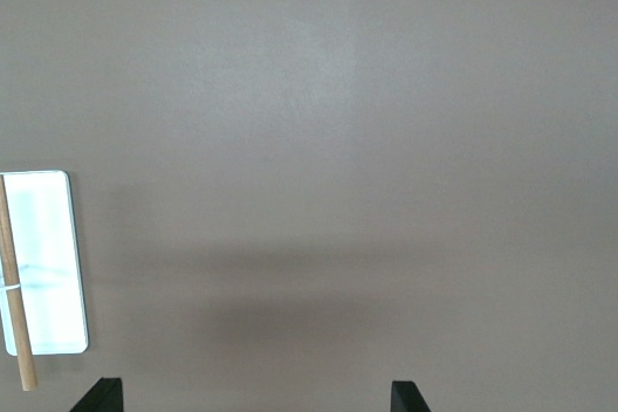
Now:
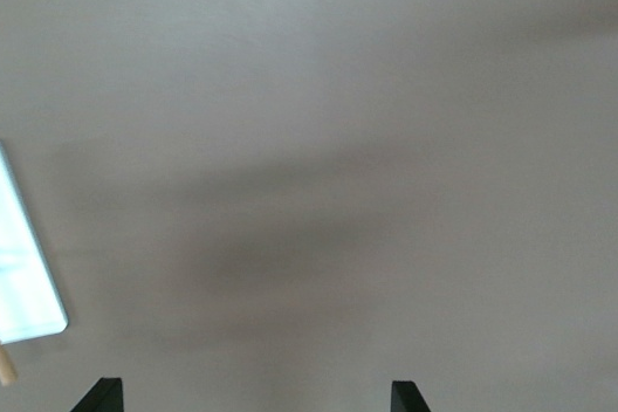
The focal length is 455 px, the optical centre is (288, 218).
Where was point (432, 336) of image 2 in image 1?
out of view
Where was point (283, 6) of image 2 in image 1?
[328, 100]
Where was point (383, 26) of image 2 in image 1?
[409, 127]
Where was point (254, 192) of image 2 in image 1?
[278, 251]
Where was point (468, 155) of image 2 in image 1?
[473, 246]
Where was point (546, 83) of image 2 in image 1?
[546, 194]
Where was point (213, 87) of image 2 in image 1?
[258, 156]
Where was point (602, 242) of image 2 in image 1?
[592, 347]
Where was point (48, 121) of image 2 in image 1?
[114, 163]
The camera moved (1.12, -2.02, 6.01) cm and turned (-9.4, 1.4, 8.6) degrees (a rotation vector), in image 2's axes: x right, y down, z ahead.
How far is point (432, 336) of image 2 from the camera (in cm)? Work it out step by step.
Same point in image 1: out of view, so can't triangulate
Estimated depth ~ 58.4 cm
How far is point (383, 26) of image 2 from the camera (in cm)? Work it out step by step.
Same point in image 1: (409, 127)
Lens distortion: small
Corrected for the turn = (409, 127) rotated by (9.4, -1.4, -8.6) degrees = (382, 30)
Disparity in y = 30 - 26 = 4 px, too small to triangulate
Estimated depth ~ 46.4 cm
